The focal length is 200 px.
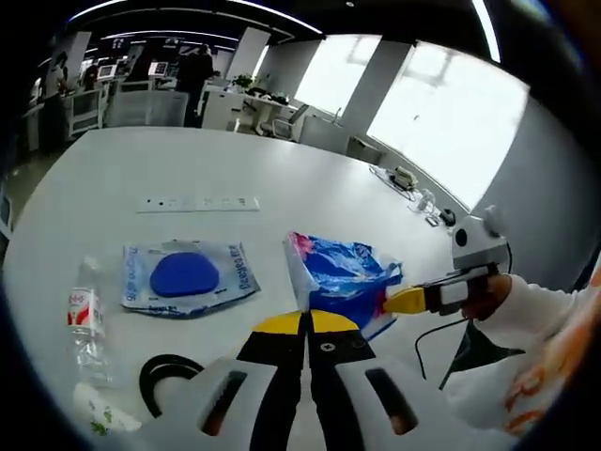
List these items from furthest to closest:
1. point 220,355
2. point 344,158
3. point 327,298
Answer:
1. point 344,158
2. point 220,355
3. point 327,298

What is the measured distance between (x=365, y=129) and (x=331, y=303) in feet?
9.51

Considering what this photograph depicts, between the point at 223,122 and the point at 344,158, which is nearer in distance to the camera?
the point at 344,158

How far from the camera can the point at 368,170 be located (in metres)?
1.26

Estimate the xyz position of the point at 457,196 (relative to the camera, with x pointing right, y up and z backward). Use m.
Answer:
(1.632, 0.287, -1.666)

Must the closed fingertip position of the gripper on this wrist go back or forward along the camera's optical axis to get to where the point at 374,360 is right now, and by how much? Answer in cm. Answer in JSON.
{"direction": "back", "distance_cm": 6.8}

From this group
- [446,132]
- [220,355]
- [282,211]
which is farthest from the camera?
[446,132]

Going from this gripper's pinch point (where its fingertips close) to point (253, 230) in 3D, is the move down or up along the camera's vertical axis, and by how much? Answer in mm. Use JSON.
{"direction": "up", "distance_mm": 36}

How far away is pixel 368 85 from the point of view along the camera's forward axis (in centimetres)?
237.1

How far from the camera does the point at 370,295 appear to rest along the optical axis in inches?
6.49

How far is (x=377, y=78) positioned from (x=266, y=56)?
14.459 feet

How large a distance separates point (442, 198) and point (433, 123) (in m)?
0.92

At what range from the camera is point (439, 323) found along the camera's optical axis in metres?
0.38

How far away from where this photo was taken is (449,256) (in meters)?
0.76

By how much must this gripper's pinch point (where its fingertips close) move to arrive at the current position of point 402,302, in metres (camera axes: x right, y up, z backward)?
(0.102, -0.031, -0.053)

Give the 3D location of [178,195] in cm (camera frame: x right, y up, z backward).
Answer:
(-28.6, 6.2, -37.8)

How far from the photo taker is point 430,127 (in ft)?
5.98

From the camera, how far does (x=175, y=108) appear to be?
685mm

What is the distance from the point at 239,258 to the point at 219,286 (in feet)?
0.19

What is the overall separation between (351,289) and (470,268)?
0.18m

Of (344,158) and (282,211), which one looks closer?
(282,211)

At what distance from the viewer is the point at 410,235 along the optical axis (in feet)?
2.37

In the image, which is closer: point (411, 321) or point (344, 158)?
point (411, 321)

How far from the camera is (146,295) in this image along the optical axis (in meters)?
0.19

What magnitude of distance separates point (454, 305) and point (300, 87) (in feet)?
15.36

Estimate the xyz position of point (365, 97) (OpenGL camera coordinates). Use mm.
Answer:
(893, 1893, -2447)

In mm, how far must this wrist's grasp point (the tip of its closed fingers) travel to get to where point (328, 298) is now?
18
